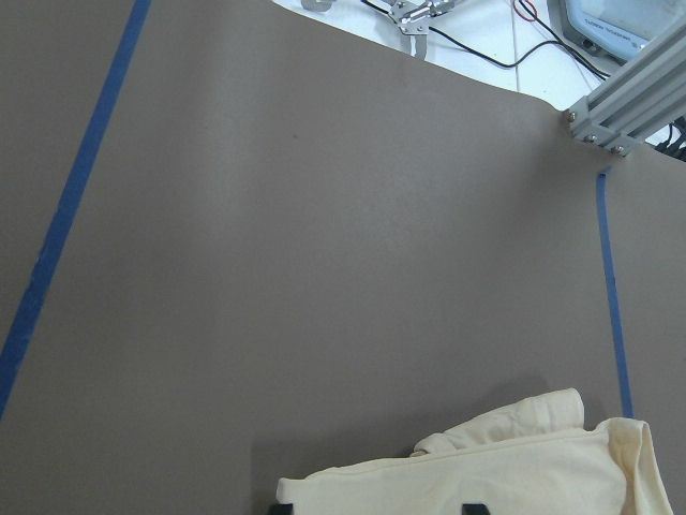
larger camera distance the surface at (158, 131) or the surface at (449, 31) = The surface at (449, 31).
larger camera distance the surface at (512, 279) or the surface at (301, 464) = The surface at (512, 279).
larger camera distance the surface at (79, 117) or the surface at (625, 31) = The surface at (625, 31).
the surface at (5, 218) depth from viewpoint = 26.4 centimeters.
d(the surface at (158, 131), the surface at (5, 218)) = 9.9 centimeters.
